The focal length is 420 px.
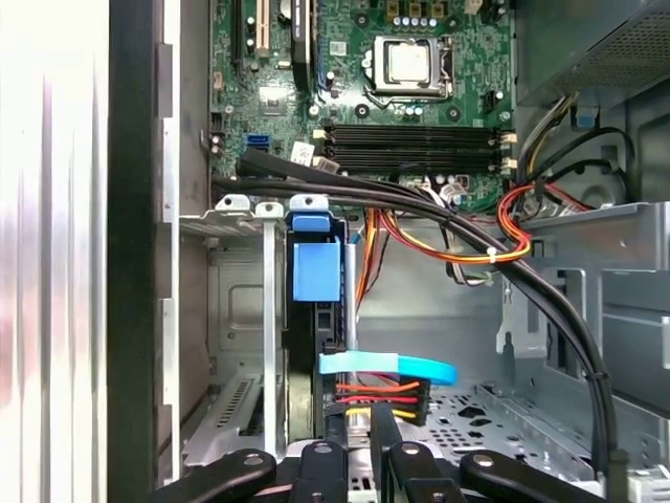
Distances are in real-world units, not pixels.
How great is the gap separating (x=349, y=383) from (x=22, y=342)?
291 mm

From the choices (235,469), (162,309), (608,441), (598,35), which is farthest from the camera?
(598,35)

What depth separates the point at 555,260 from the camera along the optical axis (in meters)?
0.285

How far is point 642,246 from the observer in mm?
209

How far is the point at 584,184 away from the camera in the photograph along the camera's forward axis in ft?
1.157

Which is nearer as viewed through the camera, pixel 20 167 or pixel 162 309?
pixel 162 309

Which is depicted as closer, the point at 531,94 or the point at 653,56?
the point at 653,56

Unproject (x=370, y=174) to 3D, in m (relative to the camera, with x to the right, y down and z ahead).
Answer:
(0.027, -0.065, 0.327)

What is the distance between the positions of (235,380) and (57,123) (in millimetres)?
253

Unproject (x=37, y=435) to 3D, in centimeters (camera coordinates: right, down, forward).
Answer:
(-24.0, 14.4, 33.0)

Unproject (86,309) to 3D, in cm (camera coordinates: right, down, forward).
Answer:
(-20.2, 4.3, 33.2)

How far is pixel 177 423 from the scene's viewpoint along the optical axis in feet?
0.566

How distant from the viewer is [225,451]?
19.6 centimetres

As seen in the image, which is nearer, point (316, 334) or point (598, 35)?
point (316, 334)

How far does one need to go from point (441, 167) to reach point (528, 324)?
135 millimetres

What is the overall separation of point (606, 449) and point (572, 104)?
0.270 meters

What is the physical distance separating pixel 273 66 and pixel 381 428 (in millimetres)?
293

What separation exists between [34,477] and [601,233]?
0.451 m

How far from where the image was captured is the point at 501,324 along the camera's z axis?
293 millimetres

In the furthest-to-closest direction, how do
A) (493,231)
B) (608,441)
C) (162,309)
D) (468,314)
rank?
(468,314)
(493,231)
(608,441)
(162,309)

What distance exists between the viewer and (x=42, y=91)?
33.3 cm

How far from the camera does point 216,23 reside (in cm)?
32.7

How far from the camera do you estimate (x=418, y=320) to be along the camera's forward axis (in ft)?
1.144
